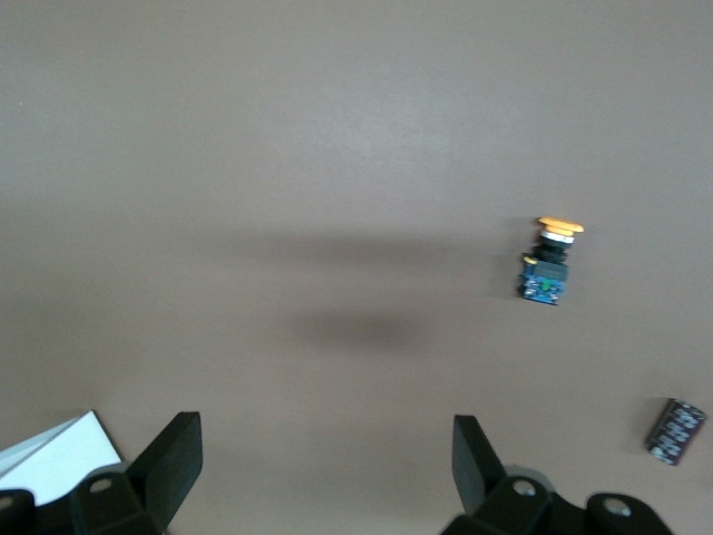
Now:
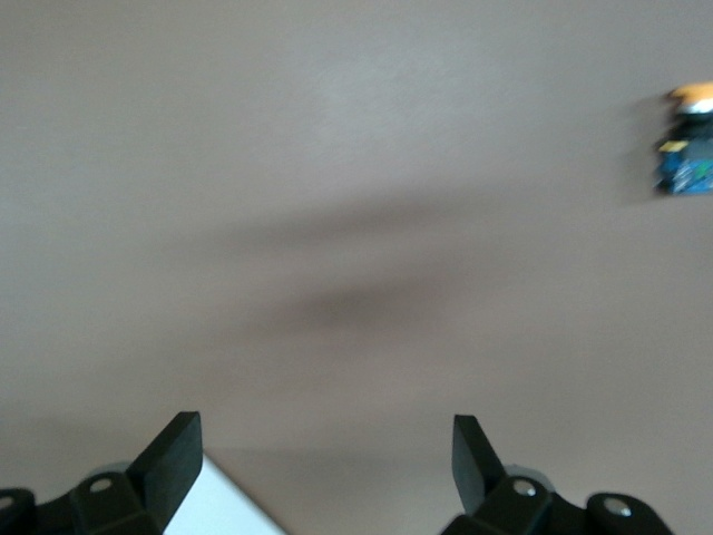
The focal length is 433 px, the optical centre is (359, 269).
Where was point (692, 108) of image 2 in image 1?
[549, 235]
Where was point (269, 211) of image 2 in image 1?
[206, 224]
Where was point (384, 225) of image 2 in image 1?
[296, 261]
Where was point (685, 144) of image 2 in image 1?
[536, 261]
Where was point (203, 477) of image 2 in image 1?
[91, 433]
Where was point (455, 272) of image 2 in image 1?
[345, 314]
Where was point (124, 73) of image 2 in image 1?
[118, 84]
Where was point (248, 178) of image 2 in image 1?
[196, 194]
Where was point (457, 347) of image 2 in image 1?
[334, 376]
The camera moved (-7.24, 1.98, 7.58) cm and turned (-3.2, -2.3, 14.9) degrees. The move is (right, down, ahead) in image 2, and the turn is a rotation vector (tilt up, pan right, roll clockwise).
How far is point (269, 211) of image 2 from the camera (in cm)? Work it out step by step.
Match in image 1: (206, 224)
Lens distortion: small
Without the rotation = (206, 224) rotated by (3.2, 2.3, -14.9) degrees = (215, 239)
Parallax in x = 215 - 269 = -54 px
Pixels from centre = 215 - 359 = -144 px
Depth = (focal length * move right - pixels from centre * move ahead) / parallax = (433 * (-7.24) - (-144) * 7.58) / (-54) = (-3134.92 - (-1091.52)) / (-54) = -2043.4 / (-54) = 37.8 cm
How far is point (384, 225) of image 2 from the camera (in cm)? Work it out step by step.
Match in image 1: (296, 261)
Lens distortion: small
Without the rotation = (296, 261) rotated by (3.2, 2.3, -14.9) degrees = (310, 251)
Parallax in x = 310 - 384 = -74 px
Pixels from centre = 310 - 359 = -49 px
Depth = (focal length * move right - pixels from centre * move ahead) / parallax = (433 * (-7.24) - (-49) * 7.58) / (-74) = (-3134.92 - (-371.42)) / (-74) = -2763.5 / (-74) = 37.3 cm
